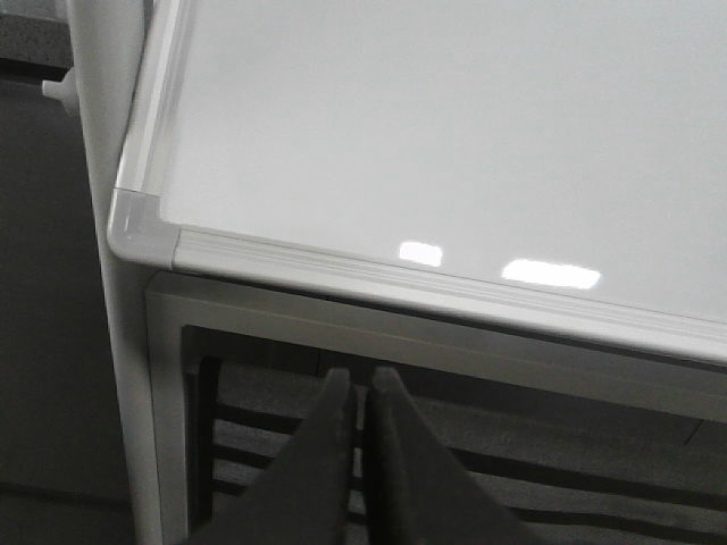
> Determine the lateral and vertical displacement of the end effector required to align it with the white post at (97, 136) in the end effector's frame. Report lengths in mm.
left 111; up 33
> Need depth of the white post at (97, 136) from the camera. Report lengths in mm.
240
